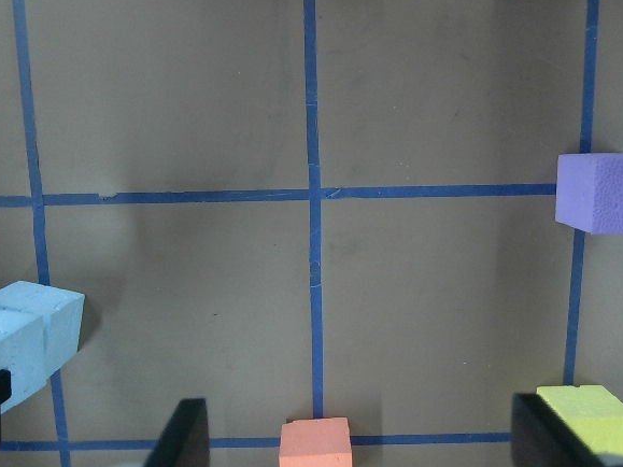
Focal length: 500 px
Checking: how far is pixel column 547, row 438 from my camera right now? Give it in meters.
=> Depth: 0.121 meters.
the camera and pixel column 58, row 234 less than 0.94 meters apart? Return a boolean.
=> true
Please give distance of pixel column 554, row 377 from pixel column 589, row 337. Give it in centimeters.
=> It comes to 4.9 centimeters.
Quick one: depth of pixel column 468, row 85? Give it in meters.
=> It's about 0.424 meters away.
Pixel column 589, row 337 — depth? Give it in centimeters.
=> Pixel column 589, row 337 sits about 46.2 centimeters away.
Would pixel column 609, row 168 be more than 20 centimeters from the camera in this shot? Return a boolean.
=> true
